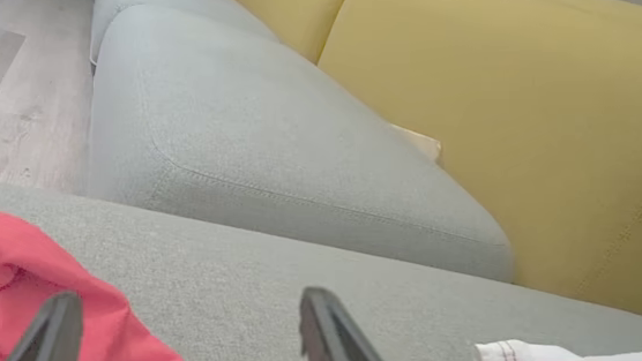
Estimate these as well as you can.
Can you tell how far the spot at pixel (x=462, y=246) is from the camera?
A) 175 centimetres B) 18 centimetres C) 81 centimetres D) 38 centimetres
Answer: C)
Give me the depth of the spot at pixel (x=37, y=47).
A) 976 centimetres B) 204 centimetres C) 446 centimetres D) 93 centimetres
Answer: B)
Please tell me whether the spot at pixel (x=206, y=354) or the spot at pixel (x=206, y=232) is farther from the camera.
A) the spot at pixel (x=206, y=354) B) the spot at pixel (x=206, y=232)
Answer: B)
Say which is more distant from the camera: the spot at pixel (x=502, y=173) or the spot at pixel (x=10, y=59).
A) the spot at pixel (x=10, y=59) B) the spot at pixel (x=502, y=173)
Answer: A)
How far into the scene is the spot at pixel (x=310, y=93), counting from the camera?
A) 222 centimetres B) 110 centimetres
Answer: B)
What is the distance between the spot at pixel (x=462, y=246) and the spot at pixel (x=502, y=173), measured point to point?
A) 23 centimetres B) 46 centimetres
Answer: A)
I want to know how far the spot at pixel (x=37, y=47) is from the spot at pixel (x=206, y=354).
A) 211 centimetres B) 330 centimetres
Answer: A)
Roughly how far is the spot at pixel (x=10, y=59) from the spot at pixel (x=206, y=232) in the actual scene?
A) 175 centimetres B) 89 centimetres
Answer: A)
